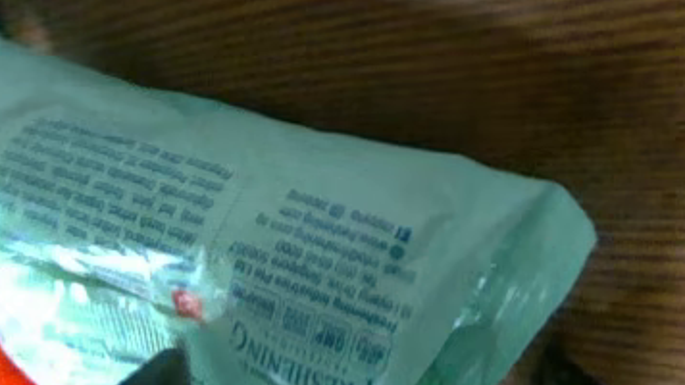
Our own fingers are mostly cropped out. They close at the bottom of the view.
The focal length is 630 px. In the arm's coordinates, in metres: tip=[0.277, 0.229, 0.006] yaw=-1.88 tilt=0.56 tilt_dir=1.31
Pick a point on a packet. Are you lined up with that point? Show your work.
Packet: pixel (353, 264)
Where the gripper would land: (360, 382)
Error right in the image ≈ 0.004 m
Error up in the image ≈ 0.029 m
Image right, in the arm's axes = (cos(yaw), sin(yaw)) = (cos(-1.88), sin(-1.88)) = (-0.304, -0.953)
Image up, in the arm's axes = (-sin(yaw), cos(yaw)) = (0.953, -0.304)
Move = error right * image right + error up * image up = 0.004 * (-0.304, -0.953) + 0.029 * (0.953, -0.304) = (0.026, -0.013) m
New position = tip + move = (0.277, 0.229) + (0.026, -0.013) = (0.303, 0.216) m
Length of the move = sqrt(0.026^2 + (-0.013)^2) = 0.029 m
Lined up (within 0.02 m)? 0.029 >= 0.02, so no
